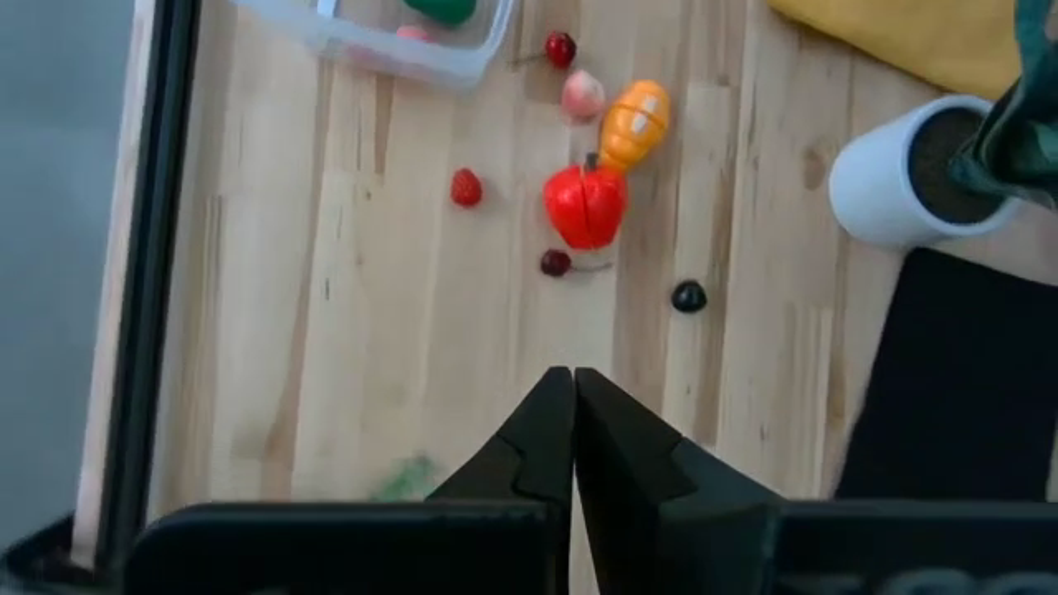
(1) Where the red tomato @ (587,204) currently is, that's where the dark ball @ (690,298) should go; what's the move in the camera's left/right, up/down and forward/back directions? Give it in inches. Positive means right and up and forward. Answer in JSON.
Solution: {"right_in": -3.1, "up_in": 2.4, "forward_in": -1.4}
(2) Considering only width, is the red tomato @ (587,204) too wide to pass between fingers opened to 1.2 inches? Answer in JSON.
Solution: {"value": true}
